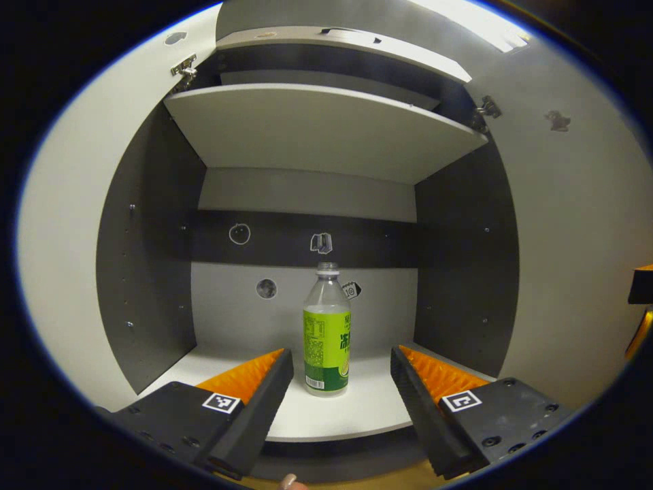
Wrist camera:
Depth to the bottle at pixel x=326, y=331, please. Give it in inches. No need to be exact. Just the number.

9

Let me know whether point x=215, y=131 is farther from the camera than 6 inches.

yes

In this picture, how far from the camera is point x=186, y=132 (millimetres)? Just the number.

265

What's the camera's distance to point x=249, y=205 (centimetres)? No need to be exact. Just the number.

42

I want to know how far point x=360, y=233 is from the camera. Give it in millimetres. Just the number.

451

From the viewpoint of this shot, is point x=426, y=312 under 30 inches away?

yes

